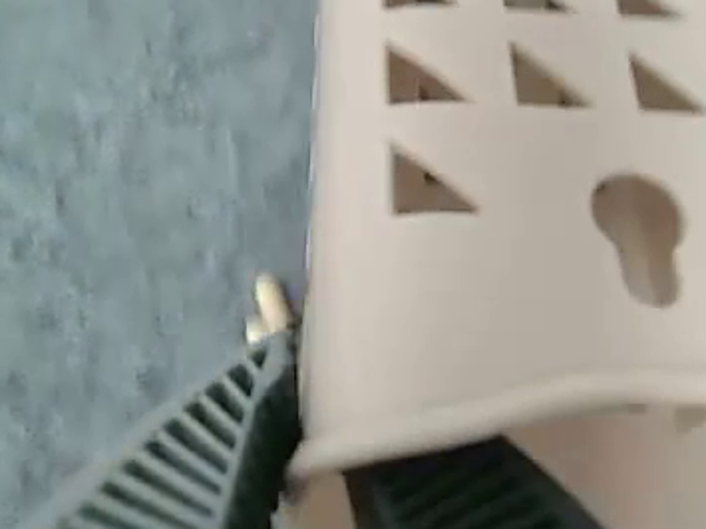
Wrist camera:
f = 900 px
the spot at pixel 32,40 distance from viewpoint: 23.6 cm
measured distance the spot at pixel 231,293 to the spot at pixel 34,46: 8.4 cm
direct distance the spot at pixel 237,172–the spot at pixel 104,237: 3.6 cm
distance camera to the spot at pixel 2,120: 22.9 cm
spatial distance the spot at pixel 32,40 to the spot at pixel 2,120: 2.4 cm
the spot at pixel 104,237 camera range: 22.1 cm
